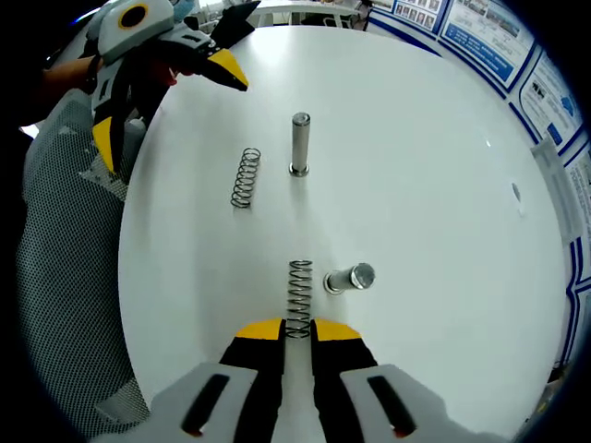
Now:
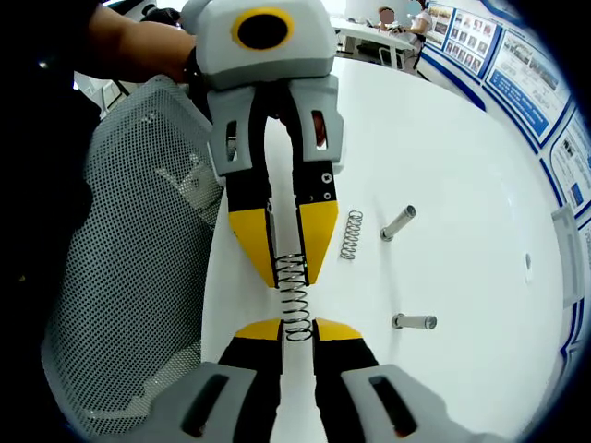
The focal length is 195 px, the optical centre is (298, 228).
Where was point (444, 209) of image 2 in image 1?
[385, 133]
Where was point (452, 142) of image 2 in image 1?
[393, 74]
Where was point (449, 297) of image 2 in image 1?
[414, 239]
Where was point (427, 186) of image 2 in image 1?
[357, 112]
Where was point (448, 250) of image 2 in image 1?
[399, 178]
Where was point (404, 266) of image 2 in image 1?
[331, 204]
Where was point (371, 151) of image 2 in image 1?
[282, 92]
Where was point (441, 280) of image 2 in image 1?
[396, 216]
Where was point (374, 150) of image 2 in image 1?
[285, 91]
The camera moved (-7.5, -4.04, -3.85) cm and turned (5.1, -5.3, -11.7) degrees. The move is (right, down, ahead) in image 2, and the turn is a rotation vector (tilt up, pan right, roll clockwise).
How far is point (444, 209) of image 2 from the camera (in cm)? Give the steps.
Same point in image 1: (385, 133)
Lens distortion: too large to triangulate
Estimated depth ≈ 22.0 cm
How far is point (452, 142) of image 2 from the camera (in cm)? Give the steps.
Same point in image 1: (393, 74)
Lens distortion: too large to triangulate
Estimated depth ≈ 29.0 cm
